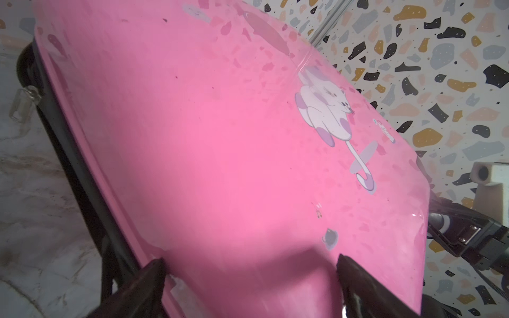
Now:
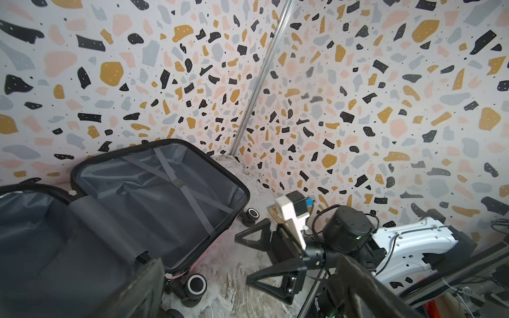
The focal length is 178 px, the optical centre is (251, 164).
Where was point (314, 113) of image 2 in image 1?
[437, 59]
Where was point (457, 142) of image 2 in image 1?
out of view
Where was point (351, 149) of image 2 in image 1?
[476, 130]
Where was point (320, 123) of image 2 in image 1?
[440, 78]
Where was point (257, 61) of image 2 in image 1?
out of view
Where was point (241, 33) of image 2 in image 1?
out of view
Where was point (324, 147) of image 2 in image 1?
[427, 118]
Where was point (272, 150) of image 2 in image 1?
hidden
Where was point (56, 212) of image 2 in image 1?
out of view
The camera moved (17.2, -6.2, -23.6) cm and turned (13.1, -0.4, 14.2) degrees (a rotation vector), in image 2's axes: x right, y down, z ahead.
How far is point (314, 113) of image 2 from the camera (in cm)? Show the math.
In image 1: (437, 59)
Lens distortion: small, but non-square pixels can throw off triangulation
Estimated depth ≈ 79.7 cm
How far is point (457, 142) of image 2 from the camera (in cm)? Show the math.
In image 1: out of view, so can't triangulate
Estimated depth ≈ 55.9 cm
